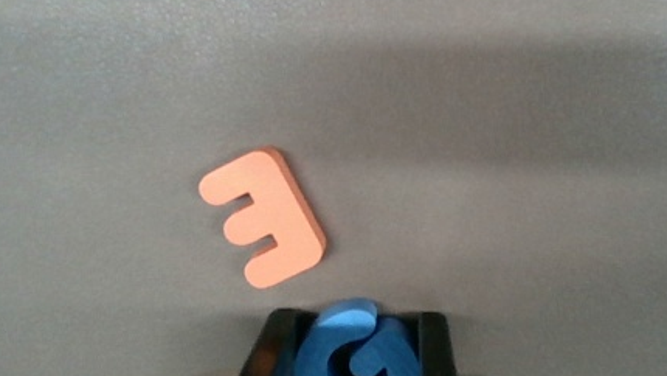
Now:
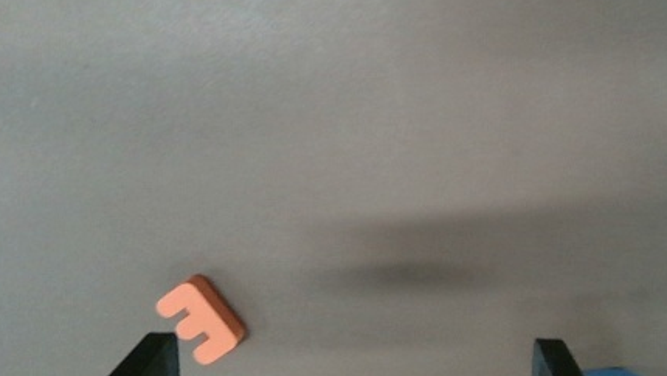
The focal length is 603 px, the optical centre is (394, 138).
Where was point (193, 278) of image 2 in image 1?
[265, 149]
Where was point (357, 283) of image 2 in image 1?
[521, 188]
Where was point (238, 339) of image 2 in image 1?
[321, 253]
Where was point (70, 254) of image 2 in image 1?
[56, 87]
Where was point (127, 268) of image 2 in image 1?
[153, 122]
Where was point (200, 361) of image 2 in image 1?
[255, 281]
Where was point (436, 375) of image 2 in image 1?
[604, 337]
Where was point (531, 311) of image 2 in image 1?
out of view
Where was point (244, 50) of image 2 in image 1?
out of view
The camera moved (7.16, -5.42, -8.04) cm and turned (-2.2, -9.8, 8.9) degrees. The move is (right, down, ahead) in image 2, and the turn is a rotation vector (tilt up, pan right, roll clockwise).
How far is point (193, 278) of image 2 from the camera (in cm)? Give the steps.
Same point in image 1: (265, 149)
Lens distortion: small
Corrected for the turn = (265, 149) rotated by (2.2, 9.8, -8.9) degrees = (371, 137)
Parallax in x = 371 - 193 = 178 px
Pixels from centre = 371 - 394 = -23 px
Depth = (focal length × move right - pixels from centre × move ahead) / parallax = (603 × 7.16 - (-23) × (-8.04)) / 178 = (4317.48 - 184.92) / 178 = 4132.56 / 178 = 23.2 cm
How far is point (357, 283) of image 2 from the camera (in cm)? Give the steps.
Same point in image 1: (521, 188)
Lens distortion: small
Corrected for the turn = (521, 188) rotated by (2.2, 9.8, -8.9) degrees = (638, 137)
Parallax in x = 638 - 357 = 281 px
Pixels from centre = 638 - 394 = 244 px
Depth = (focal length × move right - pixels from centre × move ahead) / parallax = (603 × 7.16 - 244 × (-8.04)) / 281 = (4317.48 - (-1961.76)) / 281 = 6279.24 / 281 = 22.3 cm
